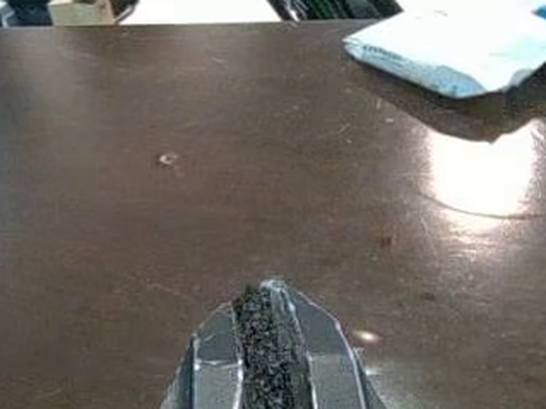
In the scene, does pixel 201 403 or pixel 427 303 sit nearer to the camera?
pixel 201 403

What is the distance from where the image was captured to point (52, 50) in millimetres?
753

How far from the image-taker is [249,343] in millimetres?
93

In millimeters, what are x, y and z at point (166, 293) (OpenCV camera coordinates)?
(-61, 52, 394)

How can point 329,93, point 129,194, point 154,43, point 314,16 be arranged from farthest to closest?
point 314,16, point 154,43, point 329,93, point 129,194

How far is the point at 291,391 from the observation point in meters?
0.08

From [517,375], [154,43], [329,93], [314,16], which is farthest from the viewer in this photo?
[314,16]

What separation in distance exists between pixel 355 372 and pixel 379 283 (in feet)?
0.98

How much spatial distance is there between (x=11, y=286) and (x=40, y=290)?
22 millimetres

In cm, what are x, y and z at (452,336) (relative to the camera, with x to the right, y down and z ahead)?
(8.4, 6.3, 34.3)

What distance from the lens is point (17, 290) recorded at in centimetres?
41.3

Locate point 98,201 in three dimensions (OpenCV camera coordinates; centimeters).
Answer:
(-12.3, -0.2, 48.5)

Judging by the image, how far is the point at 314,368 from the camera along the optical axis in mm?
85

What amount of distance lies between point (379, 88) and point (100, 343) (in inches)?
12.23

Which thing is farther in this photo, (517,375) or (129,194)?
(129,194)

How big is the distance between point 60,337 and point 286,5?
2.309 ft

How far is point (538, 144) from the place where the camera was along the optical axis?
0.47 metres

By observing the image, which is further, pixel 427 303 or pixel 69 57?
pixel 69 57

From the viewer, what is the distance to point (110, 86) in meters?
0.65

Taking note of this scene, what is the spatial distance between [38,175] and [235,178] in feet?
0.53

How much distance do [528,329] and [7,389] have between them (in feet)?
0.85

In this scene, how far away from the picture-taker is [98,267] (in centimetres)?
42.2

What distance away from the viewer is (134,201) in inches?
18.83
